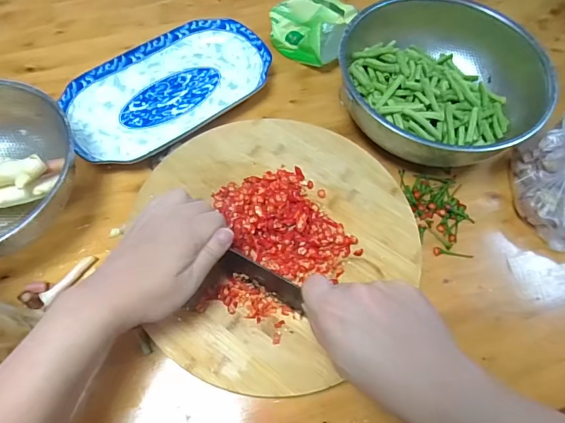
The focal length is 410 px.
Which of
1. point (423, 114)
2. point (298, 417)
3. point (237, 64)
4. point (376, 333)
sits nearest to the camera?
point (376, 333)

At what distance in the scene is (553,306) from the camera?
463mm

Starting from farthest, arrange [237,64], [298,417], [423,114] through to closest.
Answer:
1. [237,64]
2. [423,114]
3. [298,417]

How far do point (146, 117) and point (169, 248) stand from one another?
0.262m

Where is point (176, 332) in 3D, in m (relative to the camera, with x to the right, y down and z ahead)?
(-0.106, 0.120, 0.408)

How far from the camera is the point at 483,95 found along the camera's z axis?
21.99 inches

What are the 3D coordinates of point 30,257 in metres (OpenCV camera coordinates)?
(-0.278, 0.051, 0.445)

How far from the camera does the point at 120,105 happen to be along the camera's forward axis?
21.26 inches

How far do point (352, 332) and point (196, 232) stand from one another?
158 mm

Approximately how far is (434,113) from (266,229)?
0.794ft

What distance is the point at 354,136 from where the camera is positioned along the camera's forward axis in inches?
21.46

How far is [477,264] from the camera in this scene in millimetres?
482

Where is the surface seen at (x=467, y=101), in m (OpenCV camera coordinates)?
(0.235, -0.140, 0.540)

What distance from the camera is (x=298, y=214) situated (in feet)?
1.487

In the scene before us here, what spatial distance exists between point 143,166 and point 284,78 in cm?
23.3

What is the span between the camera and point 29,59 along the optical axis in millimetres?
577

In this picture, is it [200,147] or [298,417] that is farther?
[200,147]

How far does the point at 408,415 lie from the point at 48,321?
27.5cm

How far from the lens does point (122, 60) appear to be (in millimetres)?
552

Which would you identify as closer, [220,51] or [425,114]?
[425,114]

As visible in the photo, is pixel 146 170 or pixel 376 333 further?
pixel 146 170

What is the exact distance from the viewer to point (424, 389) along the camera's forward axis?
0.991ft

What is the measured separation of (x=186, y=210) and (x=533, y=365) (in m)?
0.384
